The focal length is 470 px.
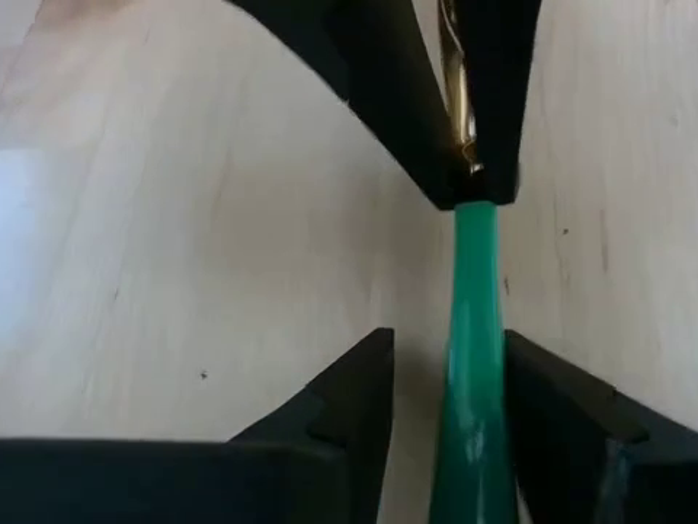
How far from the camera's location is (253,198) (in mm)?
137

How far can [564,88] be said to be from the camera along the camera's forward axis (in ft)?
0.423

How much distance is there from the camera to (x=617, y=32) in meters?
0.133

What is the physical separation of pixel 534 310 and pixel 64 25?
0.197m

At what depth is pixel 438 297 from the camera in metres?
0.113

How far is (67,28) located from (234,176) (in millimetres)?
105

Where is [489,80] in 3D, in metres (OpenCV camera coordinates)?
(0.024, -0.031, 0.078)

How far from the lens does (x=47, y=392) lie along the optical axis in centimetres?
12.6

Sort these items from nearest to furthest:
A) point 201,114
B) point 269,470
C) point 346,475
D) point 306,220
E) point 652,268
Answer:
1. point 269,470
2. point 346,475
3. point 652,268
4. point 306,220
5. point 201,114

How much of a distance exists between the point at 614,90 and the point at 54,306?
0.167 meters

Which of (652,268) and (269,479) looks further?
(652,268)

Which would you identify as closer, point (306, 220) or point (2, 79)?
point (306, 220)

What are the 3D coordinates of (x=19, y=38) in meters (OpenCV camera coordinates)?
(-0.124, -0.084, 0.188)

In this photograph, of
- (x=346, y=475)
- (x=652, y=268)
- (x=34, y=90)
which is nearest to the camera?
(x=346, y=475)

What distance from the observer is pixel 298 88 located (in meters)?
0.150

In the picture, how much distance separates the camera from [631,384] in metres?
0.096

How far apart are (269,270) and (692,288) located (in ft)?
0.337

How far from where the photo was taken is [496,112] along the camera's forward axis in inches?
3.25

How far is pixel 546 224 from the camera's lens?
0.115 meters

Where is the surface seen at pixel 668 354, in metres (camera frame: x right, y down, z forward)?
(0.070, 0.020, 0.097)

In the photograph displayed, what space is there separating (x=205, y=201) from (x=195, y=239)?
1.2 centimetres

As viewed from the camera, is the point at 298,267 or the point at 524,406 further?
the point at 298,267

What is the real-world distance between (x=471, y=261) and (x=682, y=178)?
0.065 m
